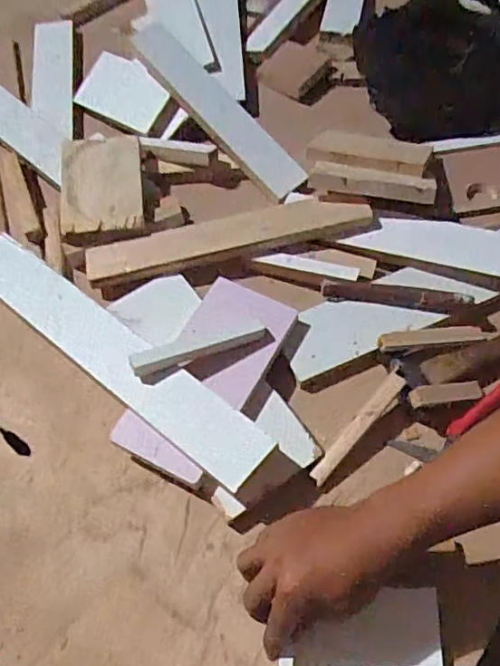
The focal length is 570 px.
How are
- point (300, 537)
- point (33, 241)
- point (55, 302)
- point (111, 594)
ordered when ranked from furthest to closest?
point (33, 241), point (55, 302), point (111, 594), point (300, 537)

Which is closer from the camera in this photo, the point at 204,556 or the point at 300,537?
the point at 300,537

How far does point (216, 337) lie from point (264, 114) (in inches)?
17.68

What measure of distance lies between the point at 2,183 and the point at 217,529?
20.51 inches

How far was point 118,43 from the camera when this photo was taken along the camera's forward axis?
865 mm

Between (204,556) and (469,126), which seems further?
(469,126)

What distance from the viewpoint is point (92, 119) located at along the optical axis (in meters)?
0.839

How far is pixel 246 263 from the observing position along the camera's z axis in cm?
67.3

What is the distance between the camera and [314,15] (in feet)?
2.958

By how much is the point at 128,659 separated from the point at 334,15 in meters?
0.972

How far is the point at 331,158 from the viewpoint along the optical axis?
716 mm

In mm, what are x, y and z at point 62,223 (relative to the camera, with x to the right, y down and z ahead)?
(-220, -128, 686)

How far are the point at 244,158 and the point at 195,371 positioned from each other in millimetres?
316

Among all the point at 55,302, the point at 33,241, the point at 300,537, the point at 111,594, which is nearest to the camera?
the point at 300,537

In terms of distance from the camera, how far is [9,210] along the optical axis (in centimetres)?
73.2

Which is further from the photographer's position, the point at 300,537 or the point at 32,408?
the point at 32,408

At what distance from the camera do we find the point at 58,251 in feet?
2.279

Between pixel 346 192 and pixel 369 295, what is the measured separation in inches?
5.03

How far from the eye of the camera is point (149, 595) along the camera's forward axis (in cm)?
51.8

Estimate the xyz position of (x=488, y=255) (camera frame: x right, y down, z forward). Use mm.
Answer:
(269, -86, 644)

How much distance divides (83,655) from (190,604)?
0.102 m

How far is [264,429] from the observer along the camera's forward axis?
0.537m

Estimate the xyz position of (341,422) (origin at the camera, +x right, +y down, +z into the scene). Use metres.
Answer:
(0.099, 0.098, 0.610)
